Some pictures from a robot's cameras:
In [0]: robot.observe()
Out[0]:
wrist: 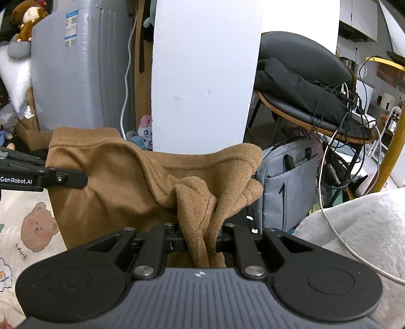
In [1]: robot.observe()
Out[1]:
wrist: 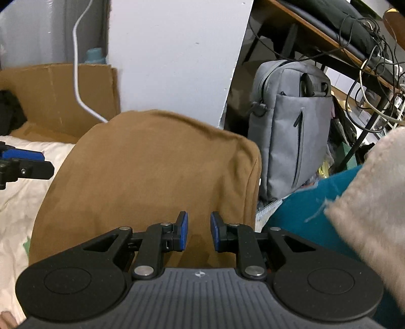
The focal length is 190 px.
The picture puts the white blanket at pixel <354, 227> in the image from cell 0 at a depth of 15 centimetres.
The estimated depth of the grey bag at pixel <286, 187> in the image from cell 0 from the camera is 52 centimetres.
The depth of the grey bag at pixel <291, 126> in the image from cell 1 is 33 centimetres.
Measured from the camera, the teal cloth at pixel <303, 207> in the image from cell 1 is 18 centimetres away.
